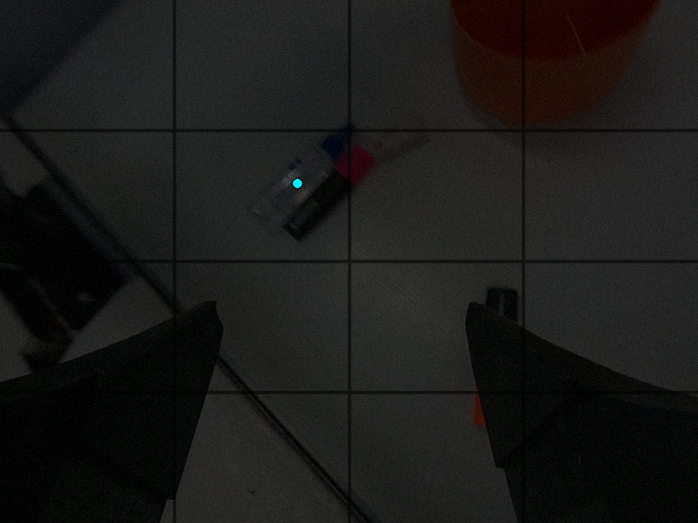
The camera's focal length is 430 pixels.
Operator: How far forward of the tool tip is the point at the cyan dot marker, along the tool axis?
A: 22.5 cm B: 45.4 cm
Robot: A
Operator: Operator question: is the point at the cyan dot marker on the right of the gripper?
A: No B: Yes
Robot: A
